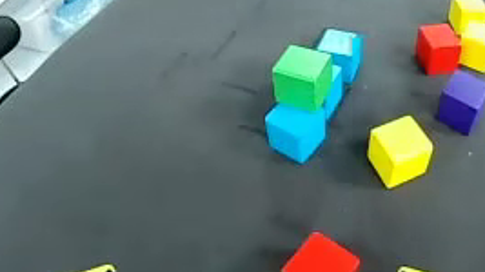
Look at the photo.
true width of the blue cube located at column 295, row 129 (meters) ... 0.039
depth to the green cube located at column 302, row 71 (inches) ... 9.3
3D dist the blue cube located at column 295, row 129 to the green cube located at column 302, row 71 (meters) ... 0.038
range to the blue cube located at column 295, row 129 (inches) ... 9.6
